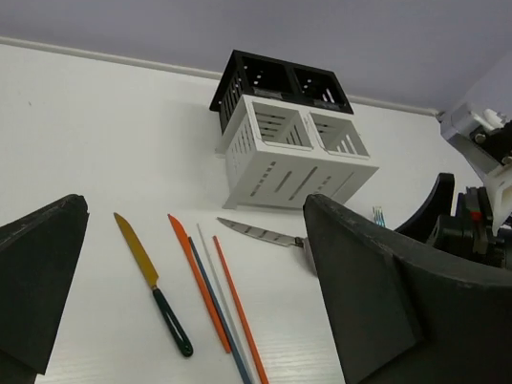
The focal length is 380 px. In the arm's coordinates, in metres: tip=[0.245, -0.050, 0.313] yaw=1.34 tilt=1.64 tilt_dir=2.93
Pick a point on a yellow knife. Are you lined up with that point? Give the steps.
Yellow knife: pixel (141, 257)
Where the gripper would land if it went straight down: (112, 380)
Gap right in the image ~ 0.013 m
Gap up in the image ~ 0.133 m
Image right, in the arm's axes = (cos(yaw), sin(yaw)) = (cos(1.34), sin(1.34)) = (0.229, 0.973)
Image up, in the arm's axes = (-sin(yaw), cos(yaw)) = (-0.973, 0.229)
Move = gap right * image right + gap up * image up = 0.013 * (0.229, 0.973) + 0.133 * (-0.973, 0.229) = (-0.126, 0.043) m
Goal = tip + move = (0.245, -0.050) + (-0.126, 0.043) = (0.119, -0.007) m
Length of the move = sqrt((-0.126)**2 + 0.043**2) = 0.133 m
Lined up (within 0.02 m)? 0.133 >= 0.02, so no
